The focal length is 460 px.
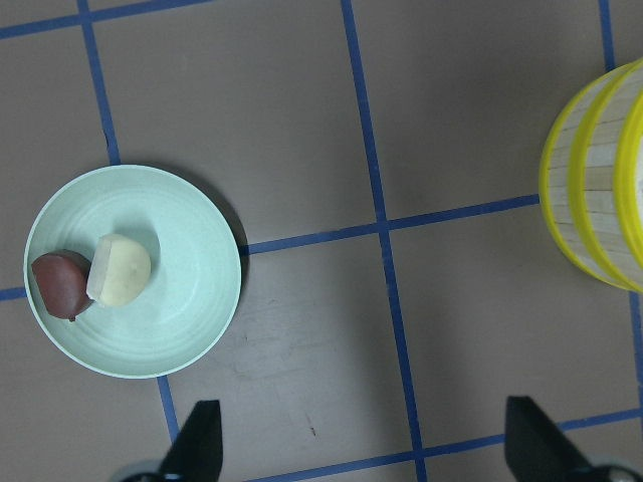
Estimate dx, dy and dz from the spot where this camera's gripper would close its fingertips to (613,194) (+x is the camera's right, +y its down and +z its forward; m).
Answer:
(0.204, -0.093, 0.188)

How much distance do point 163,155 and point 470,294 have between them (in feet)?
1.096

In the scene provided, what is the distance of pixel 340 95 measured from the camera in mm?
448

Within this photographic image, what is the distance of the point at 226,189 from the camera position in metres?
0.454

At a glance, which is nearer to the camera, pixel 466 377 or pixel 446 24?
pixel 446 24

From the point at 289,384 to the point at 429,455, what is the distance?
165 mm

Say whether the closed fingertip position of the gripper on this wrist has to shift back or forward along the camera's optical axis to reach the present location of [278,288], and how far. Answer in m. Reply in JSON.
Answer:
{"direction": "forward", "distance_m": 0.304}

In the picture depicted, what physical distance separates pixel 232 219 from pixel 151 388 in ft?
0.629

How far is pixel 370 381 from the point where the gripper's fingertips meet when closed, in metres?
0.329

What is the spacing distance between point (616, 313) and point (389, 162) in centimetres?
28.1

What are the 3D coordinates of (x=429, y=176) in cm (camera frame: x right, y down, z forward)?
(10.2, -6.3, 45.7)

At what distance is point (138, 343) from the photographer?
1.514 feet

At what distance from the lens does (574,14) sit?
1.457 feet

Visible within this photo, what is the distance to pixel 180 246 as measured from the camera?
17.91 inches

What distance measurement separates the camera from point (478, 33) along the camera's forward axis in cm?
44.4

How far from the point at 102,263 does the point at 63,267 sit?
0.041 metres

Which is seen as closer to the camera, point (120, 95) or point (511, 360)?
point (120, 95)

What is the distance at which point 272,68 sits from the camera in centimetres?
44.4

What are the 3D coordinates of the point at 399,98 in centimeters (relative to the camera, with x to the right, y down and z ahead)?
(7.1, -13.7, 44.9)

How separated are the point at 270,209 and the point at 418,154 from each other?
0.154 m

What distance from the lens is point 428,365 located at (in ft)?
1.562

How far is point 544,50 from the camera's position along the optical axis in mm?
447

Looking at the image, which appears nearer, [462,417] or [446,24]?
[446,24]

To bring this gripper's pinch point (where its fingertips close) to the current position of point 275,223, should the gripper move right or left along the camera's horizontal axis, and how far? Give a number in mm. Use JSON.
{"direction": "left", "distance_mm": 61}

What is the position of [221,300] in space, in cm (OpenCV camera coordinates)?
(-10.1, 5.9, 45.2)
